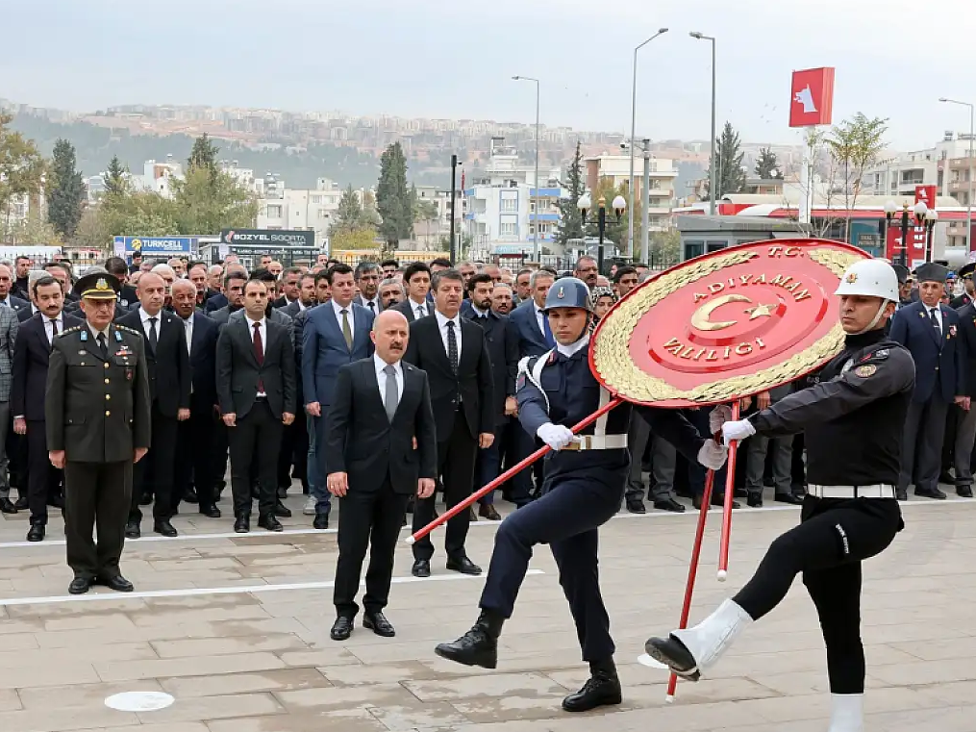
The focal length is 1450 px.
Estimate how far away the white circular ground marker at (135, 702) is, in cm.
676.2
